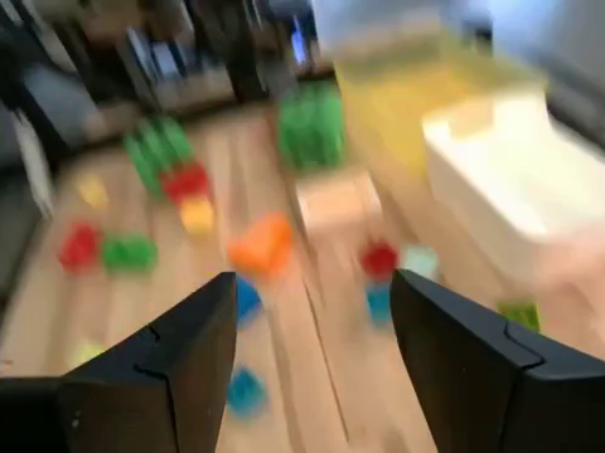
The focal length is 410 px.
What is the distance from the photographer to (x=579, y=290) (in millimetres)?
370

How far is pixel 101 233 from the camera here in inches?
22.08

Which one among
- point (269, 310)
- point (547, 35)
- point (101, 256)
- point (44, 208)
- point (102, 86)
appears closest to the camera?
point (269, 310)

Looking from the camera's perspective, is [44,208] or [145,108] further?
[145,108]

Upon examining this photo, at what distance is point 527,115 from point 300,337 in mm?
346

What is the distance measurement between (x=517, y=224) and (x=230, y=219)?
1.080ft

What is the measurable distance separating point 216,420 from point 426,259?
0.34 metres

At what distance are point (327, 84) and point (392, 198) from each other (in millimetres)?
322

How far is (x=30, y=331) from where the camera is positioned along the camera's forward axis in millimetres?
462

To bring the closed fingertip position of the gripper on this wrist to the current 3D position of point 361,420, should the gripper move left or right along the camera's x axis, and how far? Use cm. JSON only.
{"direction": "right", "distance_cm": 4.1}

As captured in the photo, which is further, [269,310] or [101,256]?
[101,256]

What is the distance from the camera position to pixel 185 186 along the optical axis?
0.57m

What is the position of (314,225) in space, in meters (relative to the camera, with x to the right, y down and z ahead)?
(0.013, -0.001, 0.472)

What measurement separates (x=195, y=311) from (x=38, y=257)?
588 millimetres

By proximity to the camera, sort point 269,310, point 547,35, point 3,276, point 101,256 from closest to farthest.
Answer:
point 269,310
point 101,256
point 3,276
point 547,35

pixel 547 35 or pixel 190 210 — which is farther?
pixel 547 35

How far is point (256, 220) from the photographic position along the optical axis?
518 mm

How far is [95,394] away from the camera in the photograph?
0.128 ft

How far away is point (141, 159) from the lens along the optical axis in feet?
1.80

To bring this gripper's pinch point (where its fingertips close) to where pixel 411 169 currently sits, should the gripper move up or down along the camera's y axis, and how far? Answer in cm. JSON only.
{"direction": "up", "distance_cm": 9.0}

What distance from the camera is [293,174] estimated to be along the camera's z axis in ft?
1.86

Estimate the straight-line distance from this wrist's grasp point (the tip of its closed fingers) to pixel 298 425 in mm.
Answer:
269

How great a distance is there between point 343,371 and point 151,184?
0.38 meters

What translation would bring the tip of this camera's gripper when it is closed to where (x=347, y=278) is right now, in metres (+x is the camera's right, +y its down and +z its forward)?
(0.040, 0.036, 0.319)

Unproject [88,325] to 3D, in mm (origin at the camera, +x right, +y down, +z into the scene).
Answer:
(-241, 112, 452)

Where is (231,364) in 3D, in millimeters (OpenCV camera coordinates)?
(-17, 32, 96)

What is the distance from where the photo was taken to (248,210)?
533 mm
